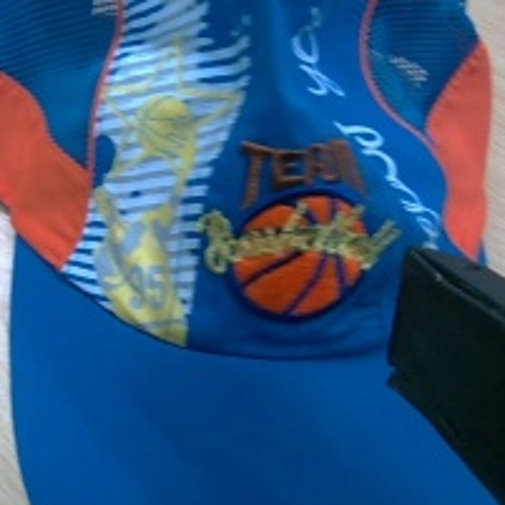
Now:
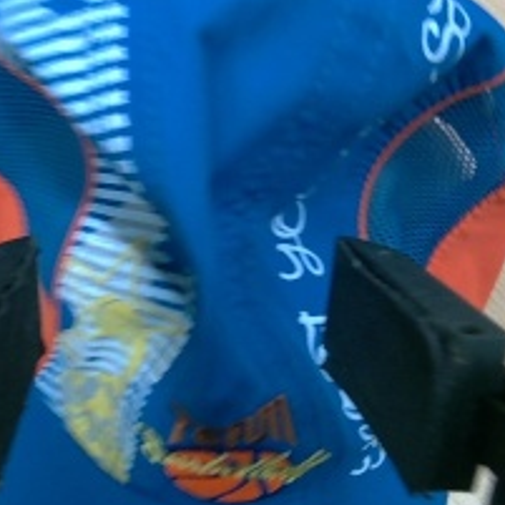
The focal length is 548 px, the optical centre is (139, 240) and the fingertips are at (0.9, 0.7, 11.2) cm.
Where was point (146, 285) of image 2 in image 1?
[193, 69]
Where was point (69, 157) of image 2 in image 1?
[94, 19]
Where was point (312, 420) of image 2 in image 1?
[376, 185]
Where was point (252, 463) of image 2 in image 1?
[330, 221]
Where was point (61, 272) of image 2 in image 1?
[100, 104]
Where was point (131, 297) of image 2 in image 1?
[178, 88]
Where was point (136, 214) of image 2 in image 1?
[174, 21]
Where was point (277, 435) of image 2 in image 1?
[349, 180]
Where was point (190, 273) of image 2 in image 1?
[239, 36]
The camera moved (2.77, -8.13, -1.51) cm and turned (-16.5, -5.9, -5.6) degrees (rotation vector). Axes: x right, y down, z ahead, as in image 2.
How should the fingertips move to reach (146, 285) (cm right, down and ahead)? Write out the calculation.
Same point in image 1: (193, 69)
Lens distortion: small
Corrected for the turn = (193, 69) rotated by (16.5, 5.9, 5.6) degrees = (292, -122)
Shift in y = -122 - 285 = -407 px
Pixels from centre = -122 - 240 = -362 px
Depth = (focal length * move down - pixels from centre * move ahead) / shift = (548 * (-8.13) - (-362) * (-1.51)) / (-407) = (-4455.24 - 546.62) / (-407) = -5001.86 / (-407) = 12.3 cm
Right of the camera = (x - centre x) * depth / focal length = (146 - 139) * 12.3 / 548 = 0.2 cm
Down from the camera = (y - centre y) * depth / focal length = (285 - 240) * 12.3 / 548 = 1.0 cm
Offset = (right, down, depth) - fingertips = (0.2, 1.0, 12.3) - (0.9, 0.7, 11.2) = (-0.7, 0.3, 1.1) cm
Would the fingertips close on that exact spot? maybe
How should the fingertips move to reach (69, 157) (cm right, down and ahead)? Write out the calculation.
Same point in image 1: (94, 19)
Lens distortion: small
Corrected for the turn = (94, 19) rotated by (16.5, 5.9, 5.6) degrees = (182, -196)
Shift in y = -196 - 157 = -353 px
Pixels from centre = -196 - 240 = -436 px
Depth = (focal length * move down - pixels from centre * move ahead) / shift = (548 * (-8.13) - (-436) * (-1.51)) / (-353) = (-4455.24 - 658.36) / (-353) = -5113.6 / (-353) = 14.5 cm
Right of the camera = (x - centre x) * depth / focal length = (69 - 139) * 14.5 / 548 = -1.9 cm
Down from the camera = (y - centre y) * depth / focal length = (157 - 240) * 14.5 / 548 = -2.2 cm
Offset = (right, down, depth) - fingertips = (-1.9, -2.2, 14.5) - (0.9, 0.7, 11.2) = (-2.8, -2.9, 3.3) cm
Would the fingertips close on that exact spot? no
